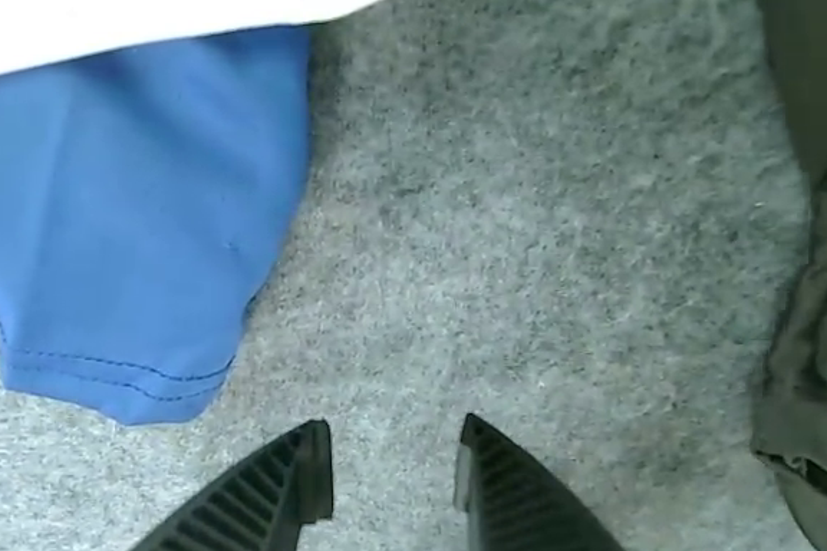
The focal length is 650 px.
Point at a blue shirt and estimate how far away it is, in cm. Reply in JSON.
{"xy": [101, 204], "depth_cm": 12.4}
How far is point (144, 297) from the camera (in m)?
0.137
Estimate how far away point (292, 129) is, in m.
0.132
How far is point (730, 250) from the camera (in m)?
0.179
